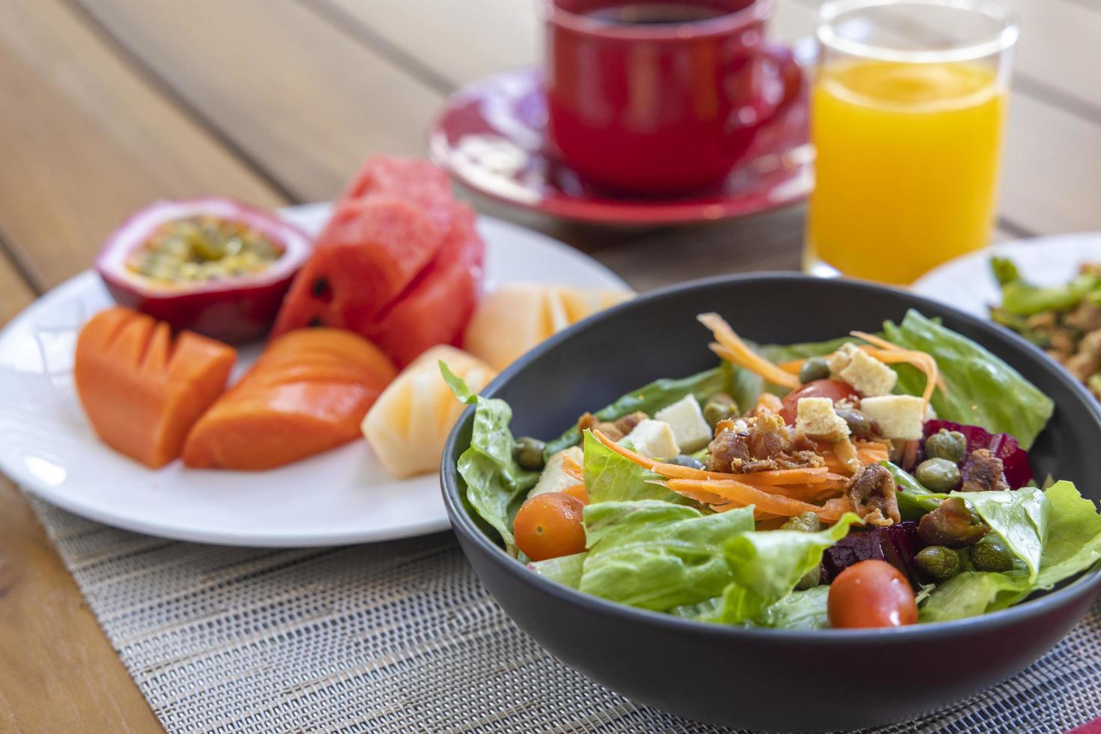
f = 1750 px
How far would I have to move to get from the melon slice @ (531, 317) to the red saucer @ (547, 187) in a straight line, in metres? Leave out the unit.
0.104
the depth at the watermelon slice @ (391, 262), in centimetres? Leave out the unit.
53.6
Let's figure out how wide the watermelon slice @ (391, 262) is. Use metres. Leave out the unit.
0.055
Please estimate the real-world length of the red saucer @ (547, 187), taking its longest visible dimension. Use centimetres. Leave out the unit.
13.8
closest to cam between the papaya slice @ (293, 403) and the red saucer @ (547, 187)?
papaya slice
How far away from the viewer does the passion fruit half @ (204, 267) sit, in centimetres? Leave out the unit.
57.0
